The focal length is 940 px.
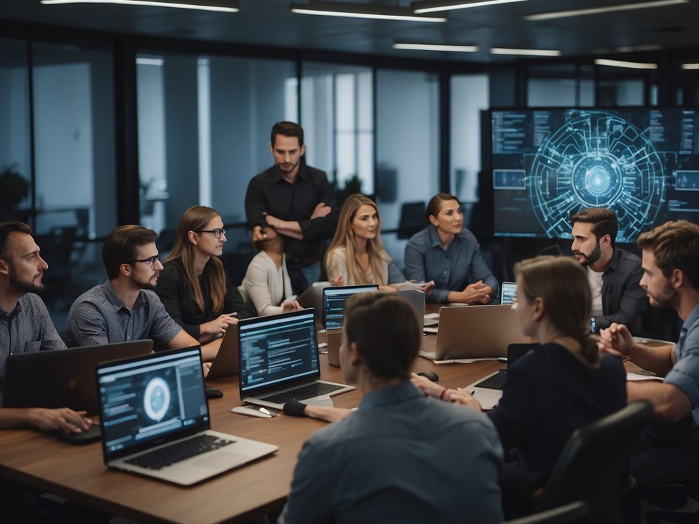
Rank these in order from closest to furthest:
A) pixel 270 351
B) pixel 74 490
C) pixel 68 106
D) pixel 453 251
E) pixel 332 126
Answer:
pixel 74 490 < pixel 270 351 < pixel 453 251 < pixel 68 106 < pixel 332 126

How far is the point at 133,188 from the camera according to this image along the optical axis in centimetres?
791

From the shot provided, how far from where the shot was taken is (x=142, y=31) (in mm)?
7640

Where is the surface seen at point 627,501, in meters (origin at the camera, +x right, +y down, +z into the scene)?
(0.97, 0.83, 3.27)

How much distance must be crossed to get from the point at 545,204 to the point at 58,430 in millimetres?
5066

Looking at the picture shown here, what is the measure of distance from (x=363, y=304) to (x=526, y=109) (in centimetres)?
539

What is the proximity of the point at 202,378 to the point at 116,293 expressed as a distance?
3.42 feet

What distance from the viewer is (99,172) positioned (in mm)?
7773

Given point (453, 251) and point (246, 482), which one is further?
point (453, 251)

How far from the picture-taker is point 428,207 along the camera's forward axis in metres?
5.99

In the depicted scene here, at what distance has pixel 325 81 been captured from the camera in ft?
31.8

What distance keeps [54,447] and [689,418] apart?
2259mm

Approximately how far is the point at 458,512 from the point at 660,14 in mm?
6172

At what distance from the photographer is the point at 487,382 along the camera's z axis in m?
3.72

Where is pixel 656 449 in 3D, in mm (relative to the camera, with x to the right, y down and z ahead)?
(1130, 690, 3467)

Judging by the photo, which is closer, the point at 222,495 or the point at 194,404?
the point at 222,495

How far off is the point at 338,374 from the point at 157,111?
192 inches

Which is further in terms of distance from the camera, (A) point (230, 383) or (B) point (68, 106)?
(B) point (68, 106)

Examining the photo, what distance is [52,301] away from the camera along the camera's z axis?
7650 millimetres

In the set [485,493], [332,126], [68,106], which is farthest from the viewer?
[332,126]

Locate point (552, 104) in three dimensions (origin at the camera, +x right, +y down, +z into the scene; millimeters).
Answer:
(2390, -1852, 11081)

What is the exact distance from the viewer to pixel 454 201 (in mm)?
6019

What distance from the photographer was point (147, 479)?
2.58 m
